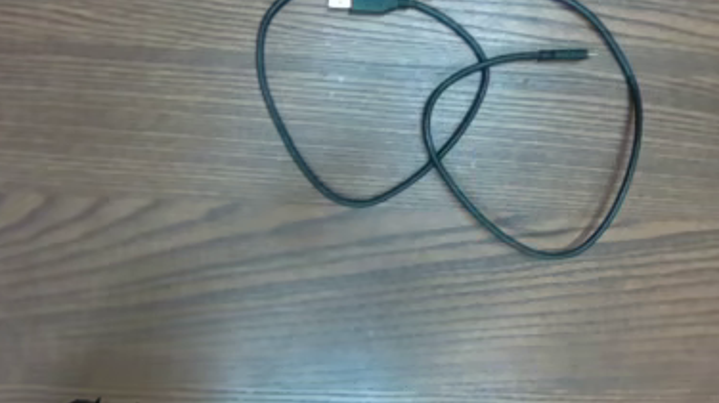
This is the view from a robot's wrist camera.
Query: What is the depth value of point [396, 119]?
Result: Depth: 38.8cm.
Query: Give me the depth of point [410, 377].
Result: It's roughly 40.6cm from the lens.
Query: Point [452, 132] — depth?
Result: That's 38.9cm.
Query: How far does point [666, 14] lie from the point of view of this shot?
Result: 38.0cm, roughly.
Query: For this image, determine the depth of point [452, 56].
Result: Point [452, 56] sits about 38.4cm away.
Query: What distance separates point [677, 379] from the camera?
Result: It's about 40.6cm away.
